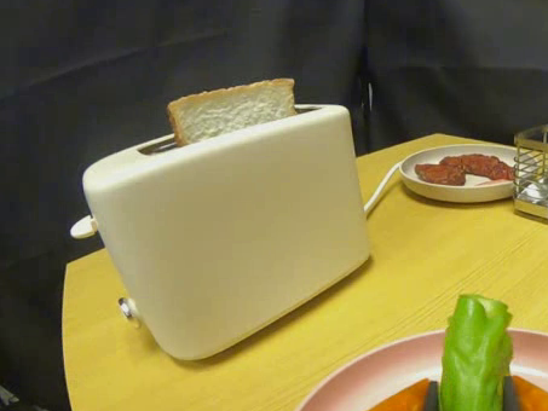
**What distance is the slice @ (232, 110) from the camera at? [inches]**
11.5 in, roughly.

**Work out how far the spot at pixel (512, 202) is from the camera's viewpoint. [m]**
Close to 0.418 m.

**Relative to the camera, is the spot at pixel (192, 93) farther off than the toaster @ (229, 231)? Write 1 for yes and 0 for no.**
1

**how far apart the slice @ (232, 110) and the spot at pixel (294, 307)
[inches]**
7.2 in or so.

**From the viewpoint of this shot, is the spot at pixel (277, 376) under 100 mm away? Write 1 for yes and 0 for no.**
0

